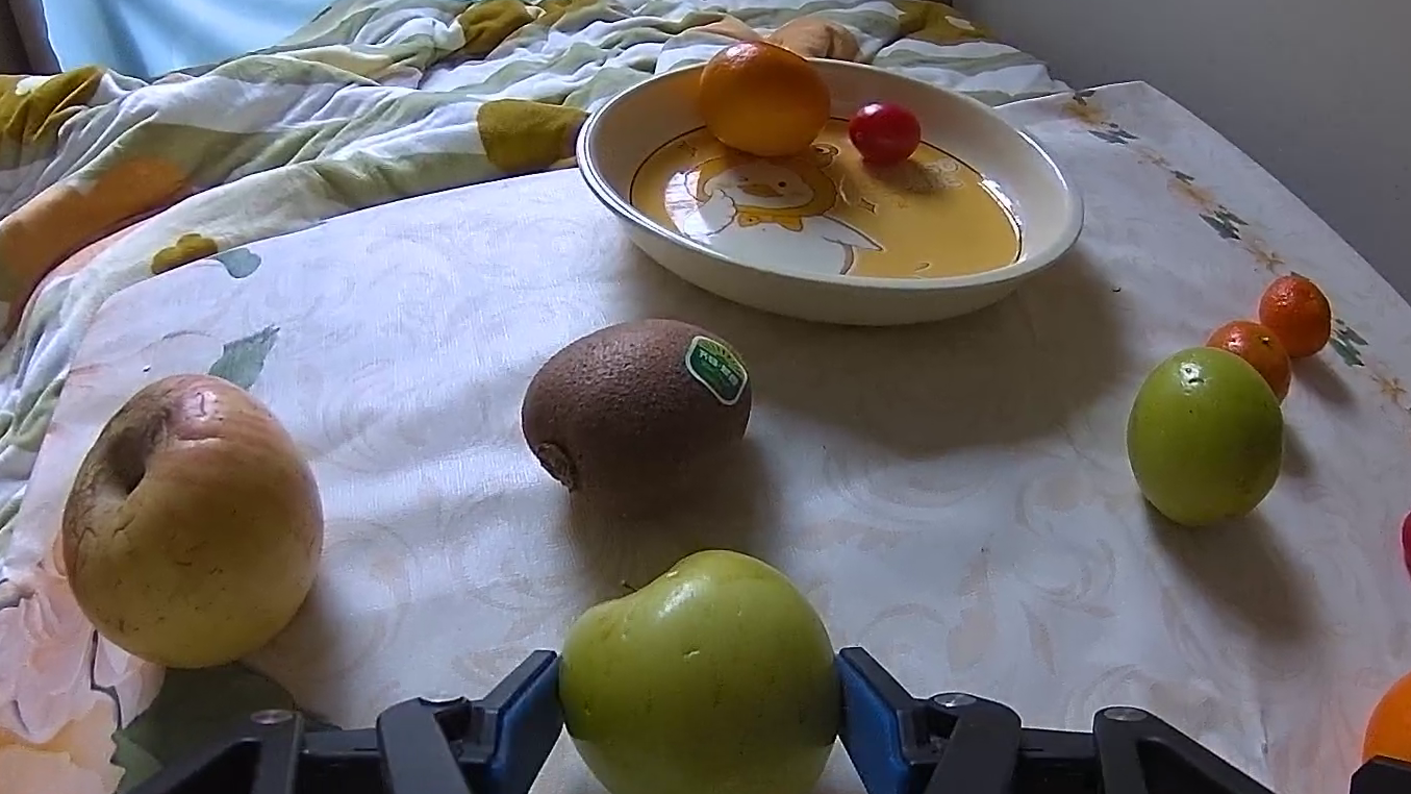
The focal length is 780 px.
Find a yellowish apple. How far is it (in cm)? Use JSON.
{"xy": [191, 520], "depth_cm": 14.0}
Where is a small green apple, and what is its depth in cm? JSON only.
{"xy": [698, 687], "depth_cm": 12.0}
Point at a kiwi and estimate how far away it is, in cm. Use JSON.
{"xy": [635, 413], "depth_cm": 18.3}
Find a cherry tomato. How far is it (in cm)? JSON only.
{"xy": [885, 131], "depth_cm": 30.8}
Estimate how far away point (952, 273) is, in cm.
27.0
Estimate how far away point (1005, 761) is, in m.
0.084
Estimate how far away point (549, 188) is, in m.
0.316
